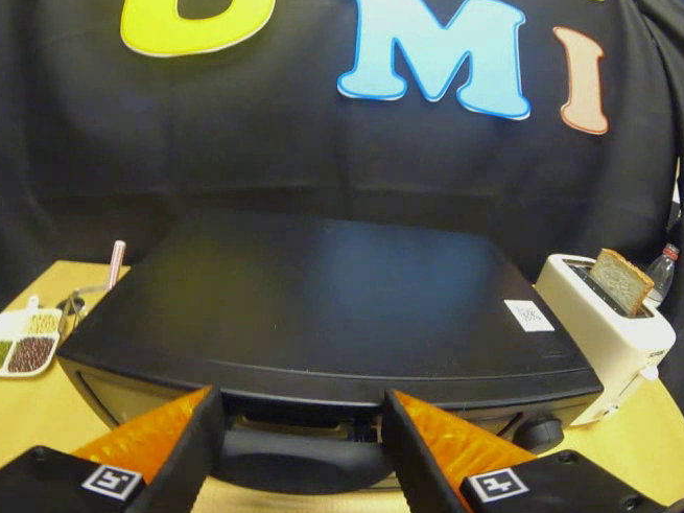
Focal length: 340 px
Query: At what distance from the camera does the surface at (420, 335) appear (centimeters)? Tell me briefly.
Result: Close to 17.8 cm.
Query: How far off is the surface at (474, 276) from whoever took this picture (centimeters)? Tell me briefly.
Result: 25.2 cm or so.
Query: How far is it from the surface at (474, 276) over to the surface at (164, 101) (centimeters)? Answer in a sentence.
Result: I get 54.5 cm.
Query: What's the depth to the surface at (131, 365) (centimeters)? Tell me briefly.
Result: 12.6 cm or so.
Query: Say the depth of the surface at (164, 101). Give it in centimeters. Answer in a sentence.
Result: It's about 44.9 cm away.
